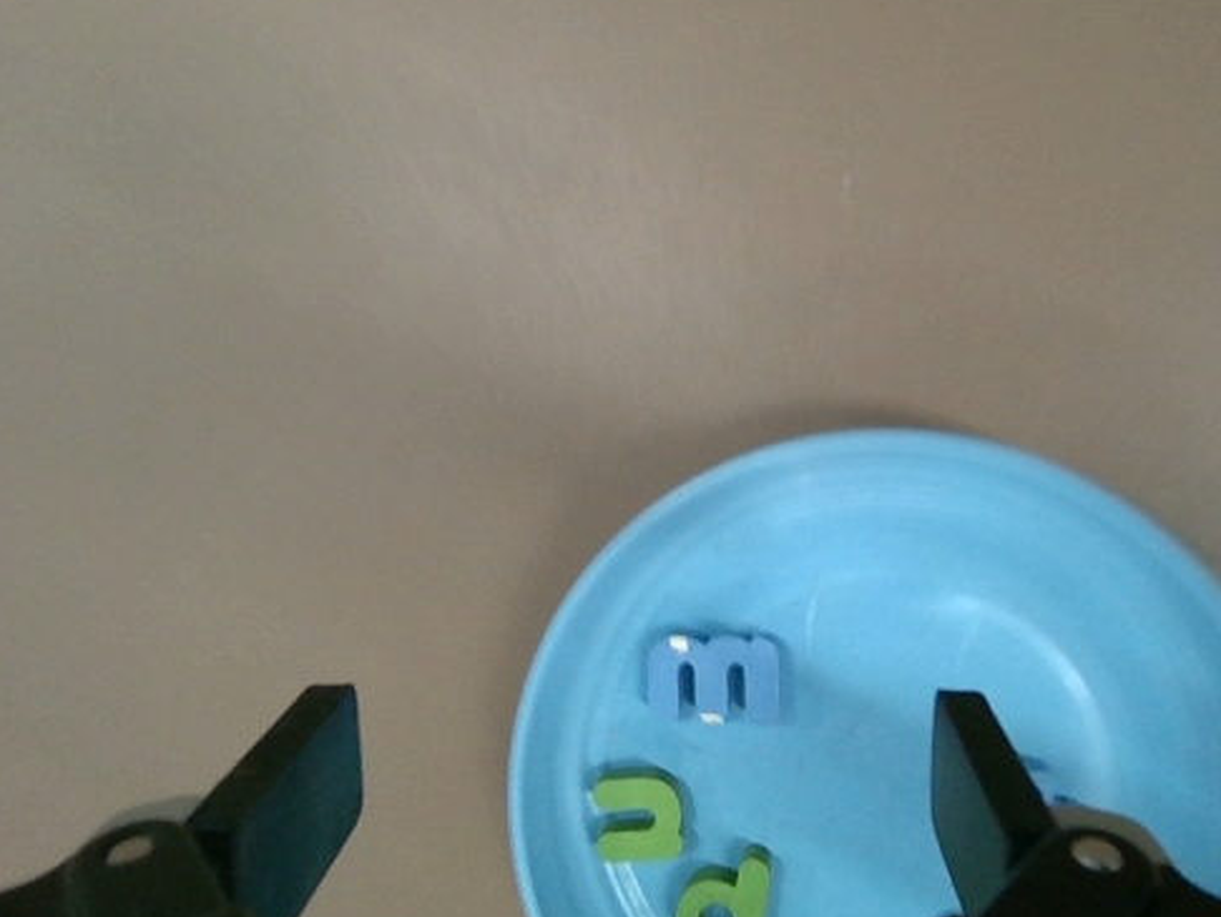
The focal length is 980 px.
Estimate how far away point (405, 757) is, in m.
0.29
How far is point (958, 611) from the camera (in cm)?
26.1
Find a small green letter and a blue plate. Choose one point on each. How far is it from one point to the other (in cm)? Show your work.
Small green letter: pixel (724, 903), depth ≈ 26.5 cm
Blue plate: pixel (890, 566), depth ≈ 26.3 cm
Offset across the image ≈ 10.3 cm
Depth offset = 26.5 - 26.3 = 0.2 cm
Distance = √(offset across the image² + depth offset²) = √(10.3² + 0.2²) = 10.3 cm
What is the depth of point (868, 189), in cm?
27.1
